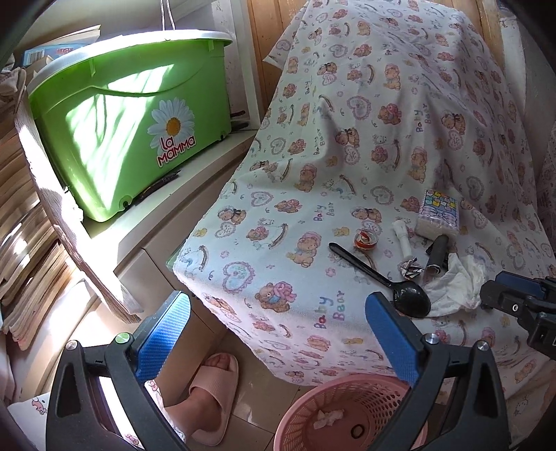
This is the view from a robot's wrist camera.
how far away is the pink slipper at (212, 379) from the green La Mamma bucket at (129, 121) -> Approx. 54.9 cm.
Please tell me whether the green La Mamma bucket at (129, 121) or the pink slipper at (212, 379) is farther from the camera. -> The pink slipper.
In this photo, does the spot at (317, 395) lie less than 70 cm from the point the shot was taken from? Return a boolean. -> True
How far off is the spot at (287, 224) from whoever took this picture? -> Approx. 24.3 cm.
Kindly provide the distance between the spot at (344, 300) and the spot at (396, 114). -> Approx. 24.2 cm.
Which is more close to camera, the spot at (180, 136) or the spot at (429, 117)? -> The spot at (429, 117).
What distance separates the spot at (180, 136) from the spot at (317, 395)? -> Approx. 51.6 cm.
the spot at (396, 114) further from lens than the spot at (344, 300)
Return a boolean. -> True
